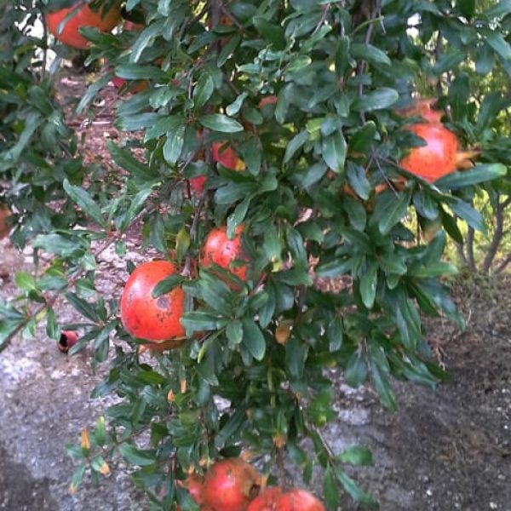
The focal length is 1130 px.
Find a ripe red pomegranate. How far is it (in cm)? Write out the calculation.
Position in the image: (150, 307)
Opposite edges: (145, 262), (158, 341)
Size in pixels = √((158 − 145)² + (341 − 262)²) = 80 px
True size ≈ 8.6 cm
Depth = focal length × true size ÷ size in pixels = 1130 × 8.6 ÷ 80 = 121.5 cm
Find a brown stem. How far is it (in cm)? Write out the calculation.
Position in the image: (470, 249)
Opposite edges: (469, 226), (471, 271)
Size in pixels = √((471 − 469)² + (271 − 226)²) = 45 px
True size ≈ 11.1 cm
Depth = focal length × true size ÷ size in pixels = 1130 × 11.1 ÷ 45 = 278.7 cm
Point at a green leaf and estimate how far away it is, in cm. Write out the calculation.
Position in the image: (472, 176)
Opposite edges: (434, 185), (506, 168)
Size in pixels = √((506 − 434)² + (185 − 168)²) = 74 px
True size ≈ 7.2 cm
Depth = focal length × true size ÷ size in pixels = 1130 × 7.2 ÷ 74 = 109.9 cm
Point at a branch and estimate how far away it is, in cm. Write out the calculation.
Position in the image: (496, 235)
Opposite edges: (486, 273), (508, 198)
Size in pixels = √((508 − 486)² + (273 − 198)²) = 78 px
True size ≈ 19.1 cm
Depth = focal length × true size ÷ size in pixels = 1130 × 19.1 ÷ 78 = 276.7 cm
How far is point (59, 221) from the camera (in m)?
1.619
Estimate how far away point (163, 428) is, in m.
1.382
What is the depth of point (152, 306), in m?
1.203
